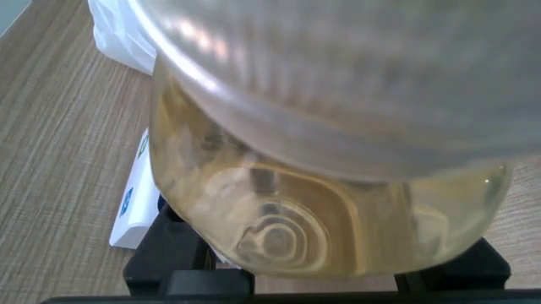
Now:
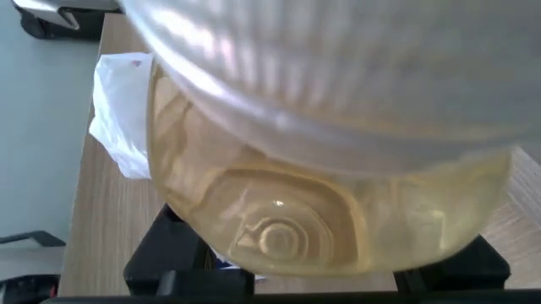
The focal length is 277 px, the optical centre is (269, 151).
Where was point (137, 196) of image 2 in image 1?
[105, 79]
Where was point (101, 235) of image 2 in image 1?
[21, 102]
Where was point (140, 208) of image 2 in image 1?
[103, 96]
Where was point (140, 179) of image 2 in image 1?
[119, 61]
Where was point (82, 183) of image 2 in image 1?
[24, 19]
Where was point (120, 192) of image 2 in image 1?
[81, 62]
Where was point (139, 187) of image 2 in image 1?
[114, 69]
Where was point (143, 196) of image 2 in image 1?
[114, 83]
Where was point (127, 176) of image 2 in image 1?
[101, 47]
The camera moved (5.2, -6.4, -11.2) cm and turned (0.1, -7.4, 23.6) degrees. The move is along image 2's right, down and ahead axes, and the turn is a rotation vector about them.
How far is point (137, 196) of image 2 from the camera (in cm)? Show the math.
In image 1: (105, 79)
Lens distortion: small
Corrected for the turn = (105, 79) rotated by (-0.1, 7.4, -23.6) degrees = (136, 144)
Parallax in y = 144 − 196 = -52 px
Pixels from centre = 144 − 151 = -7 px
Depth = (focal length × move down − pixels from centre × move ahead) ÷ parallax = (277 × (-6.4) − (-7) × (-11.2)) ÷ (-52) = (-1772.8 − 78.4) ÷ (-52) = -1851.2 ÷ (-52) = 35.6 cm
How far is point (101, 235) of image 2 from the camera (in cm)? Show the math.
In image 1: (21, 102)
Lens distortion: small
Corrected for the turn = (21, 102) rotated by (-0.1, 7.4, -23.6) degrees = (80, 194)
Parallax in y = 194 − 235 = -41 px
Pixels from centre = 194 − 151 = 43 px
Depth = (focal length × move down − pixels from centre × move ahead) ÷ parallax = (277 × (-6.4) − 43 × (-11.2)) ÷ (-41) = (-1772.8 − (-481.6)) ÷ (-41) = -1291.2 ÷ (-41) = 31.5 cm
